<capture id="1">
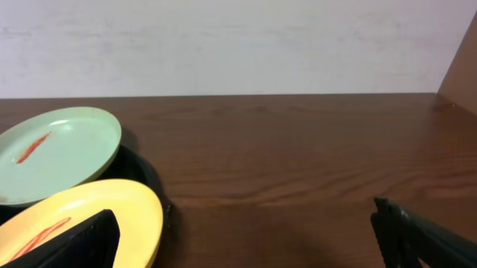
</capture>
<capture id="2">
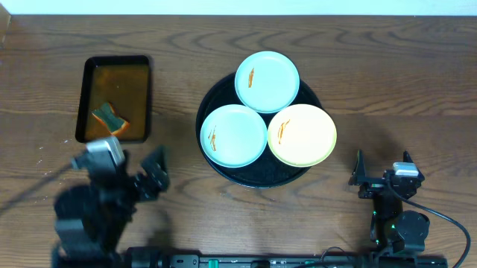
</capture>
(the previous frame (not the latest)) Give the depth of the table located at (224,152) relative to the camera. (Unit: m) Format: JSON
{"answer_m": 0.447}
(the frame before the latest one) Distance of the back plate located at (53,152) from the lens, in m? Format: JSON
{"answer_m": 0.394}
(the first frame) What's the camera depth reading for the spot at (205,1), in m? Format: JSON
{"answer_m": 0.511}
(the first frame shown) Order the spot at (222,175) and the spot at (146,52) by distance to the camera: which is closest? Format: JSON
{"answer": "spot at (222,175)"}
